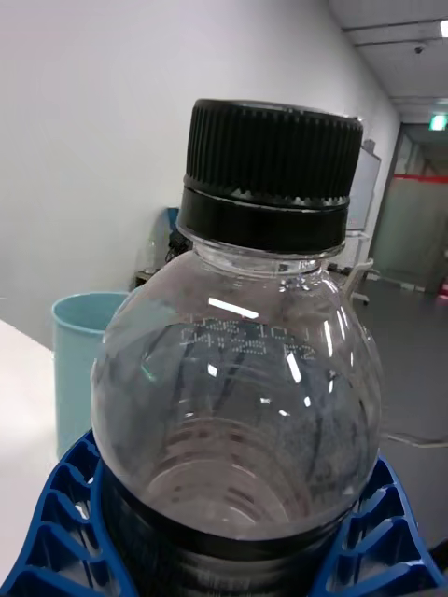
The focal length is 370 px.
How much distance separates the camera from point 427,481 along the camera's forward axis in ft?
5.598

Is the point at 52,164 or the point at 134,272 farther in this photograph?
the point at 134,272

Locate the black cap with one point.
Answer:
[270,173]

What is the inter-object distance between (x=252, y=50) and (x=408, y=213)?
470.1 centimetres

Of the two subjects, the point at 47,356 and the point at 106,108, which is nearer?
the point at 47,356

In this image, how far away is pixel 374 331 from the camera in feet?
12.576

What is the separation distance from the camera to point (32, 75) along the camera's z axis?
1337mm

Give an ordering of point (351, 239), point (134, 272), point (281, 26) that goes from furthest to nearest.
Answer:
point (351, 239), point (281, 26), point (134, 272)

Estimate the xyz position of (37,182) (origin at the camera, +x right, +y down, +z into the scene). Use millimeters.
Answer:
(-735, -481, 1469)

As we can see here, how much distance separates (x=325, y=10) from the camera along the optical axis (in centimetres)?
298.2

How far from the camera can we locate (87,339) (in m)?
0.427

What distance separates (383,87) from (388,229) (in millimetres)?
2309

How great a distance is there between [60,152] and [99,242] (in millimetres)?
443

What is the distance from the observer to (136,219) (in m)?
1.948

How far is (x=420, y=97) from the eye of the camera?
505.1 centimetres

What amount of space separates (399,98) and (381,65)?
46.98 inches

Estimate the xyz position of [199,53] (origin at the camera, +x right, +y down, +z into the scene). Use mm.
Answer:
(-113, -1351, 1975)

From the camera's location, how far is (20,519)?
0.425 metres
